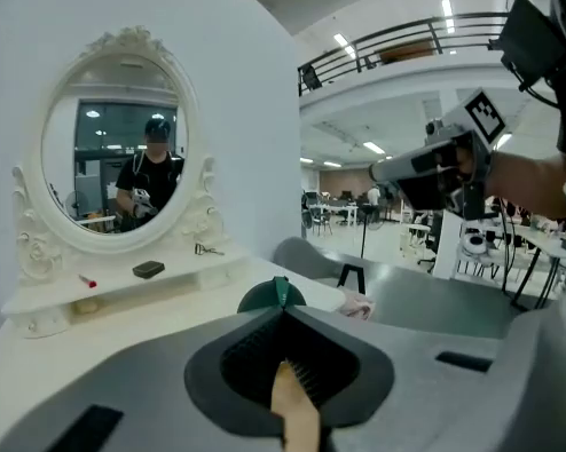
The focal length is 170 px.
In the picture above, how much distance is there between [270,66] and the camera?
0.674 meters

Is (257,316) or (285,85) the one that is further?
(285,85)

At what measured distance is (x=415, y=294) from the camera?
1.584 m

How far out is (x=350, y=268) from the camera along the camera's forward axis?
949 mm

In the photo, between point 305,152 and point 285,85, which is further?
point 305,152

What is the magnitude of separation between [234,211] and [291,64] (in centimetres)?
89.8

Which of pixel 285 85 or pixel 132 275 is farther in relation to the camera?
pixel 285 85

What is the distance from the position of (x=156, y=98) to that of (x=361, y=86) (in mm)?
2877

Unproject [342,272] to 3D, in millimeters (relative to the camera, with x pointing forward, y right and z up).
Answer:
(978, 349, -279)

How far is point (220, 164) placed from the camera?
601mm

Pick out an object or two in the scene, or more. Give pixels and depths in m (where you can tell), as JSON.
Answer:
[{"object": "red lipstick", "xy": [88, 282]}, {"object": "eyelash curler", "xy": [203, 250], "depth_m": 0.539}, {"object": "oval mirror", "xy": [120, 163]}, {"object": "black compact", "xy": [148, 269], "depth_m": 0.366}]

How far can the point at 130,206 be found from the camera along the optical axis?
1.344 ft

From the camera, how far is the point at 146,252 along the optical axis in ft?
1.413

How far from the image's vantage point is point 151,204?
453 millimetres

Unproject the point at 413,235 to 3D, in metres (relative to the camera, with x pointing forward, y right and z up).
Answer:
(3.392, 2.941, -0.217)

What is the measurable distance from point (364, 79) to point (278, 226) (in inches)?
107.03

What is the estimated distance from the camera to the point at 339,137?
13.253 feet

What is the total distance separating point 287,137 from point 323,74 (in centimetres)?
325.4
